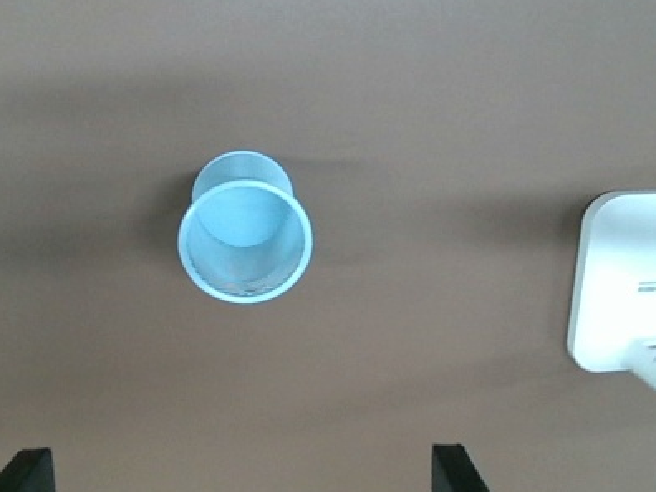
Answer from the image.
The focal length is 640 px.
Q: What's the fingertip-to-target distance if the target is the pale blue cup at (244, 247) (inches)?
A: 14.6
